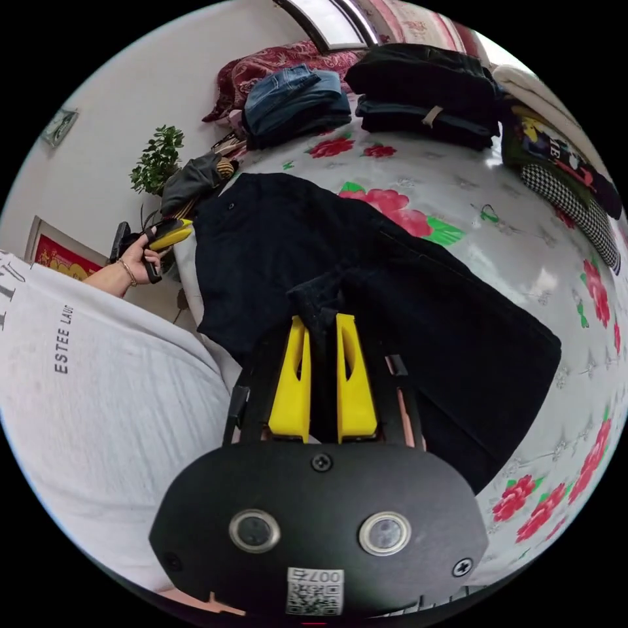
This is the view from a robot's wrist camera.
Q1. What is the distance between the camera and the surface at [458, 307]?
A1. 165 mm.

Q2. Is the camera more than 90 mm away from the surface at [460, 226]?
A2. Yes.

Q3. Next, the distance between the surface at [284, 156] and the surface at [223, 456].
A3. 774 mm.

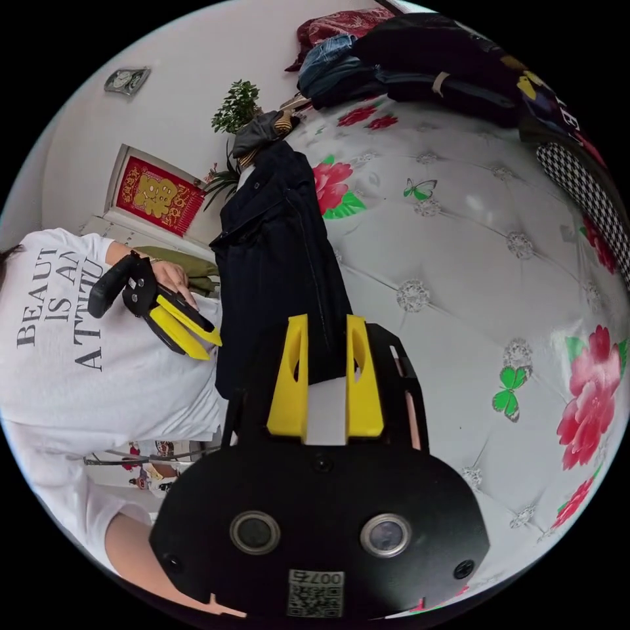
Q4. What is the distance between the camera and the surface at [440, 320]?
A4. 162 mm.

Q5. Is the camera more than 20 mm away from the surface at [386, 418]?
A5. Yes.

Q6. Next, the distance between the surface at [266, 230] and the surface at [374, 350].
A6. 321 mm.

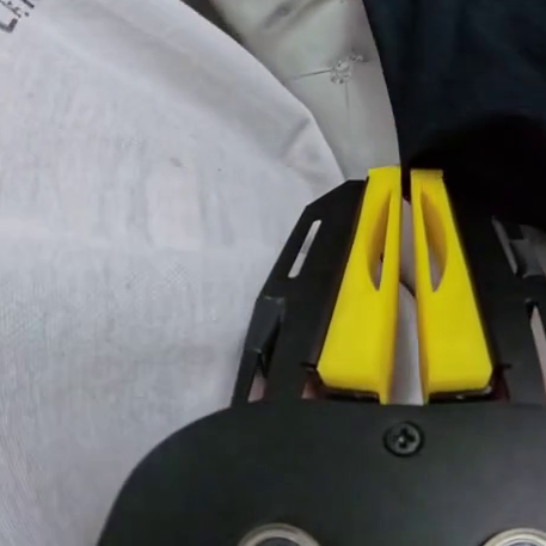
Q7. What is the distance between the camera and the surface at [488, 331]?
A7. 61 mm.

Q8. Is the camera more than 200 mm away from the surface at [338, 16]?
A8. Yes.

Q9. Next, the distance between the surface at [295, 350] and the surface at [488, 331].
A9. 41 mm.

